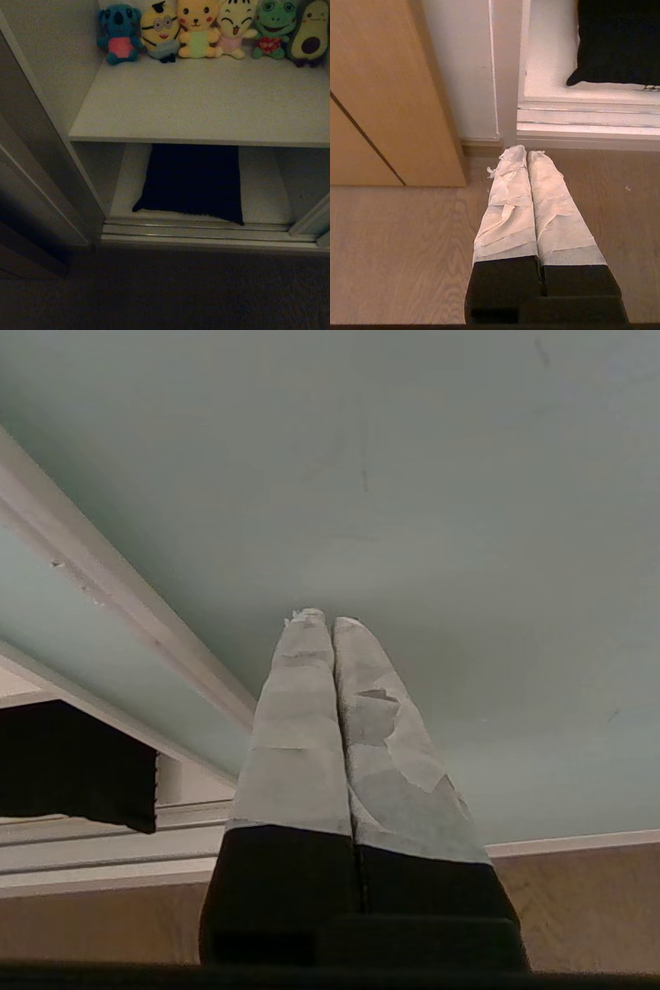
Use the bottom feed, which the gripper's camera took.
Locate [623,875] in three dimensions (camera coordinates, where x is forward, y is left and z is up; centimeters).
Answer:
(79.8, -37.9, -27.9)

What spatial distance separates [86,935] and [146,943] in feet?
0.312

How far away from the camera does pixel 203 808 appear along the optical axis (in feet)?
2.664

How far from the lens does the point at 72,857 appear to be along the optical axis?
0.812m

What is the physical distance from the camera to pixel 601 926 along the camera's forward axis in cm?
77.7

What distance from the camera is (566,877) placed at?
801mm

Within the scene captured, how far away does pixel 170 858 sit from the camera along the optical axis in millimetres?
794

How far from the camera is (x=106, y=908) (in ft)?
2.777

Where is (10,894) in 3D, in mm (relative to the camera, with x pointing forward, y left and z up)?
(805, 459, -337)

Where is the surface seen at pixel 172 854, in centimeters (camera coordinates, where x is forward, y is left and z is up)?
(79.6, 21.7, -26.7)

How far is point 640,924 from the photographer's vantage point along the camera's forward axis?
0.775 metres

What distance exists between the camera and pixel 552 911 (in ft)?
2.584

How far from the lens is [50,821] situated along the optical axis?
0.832 metres
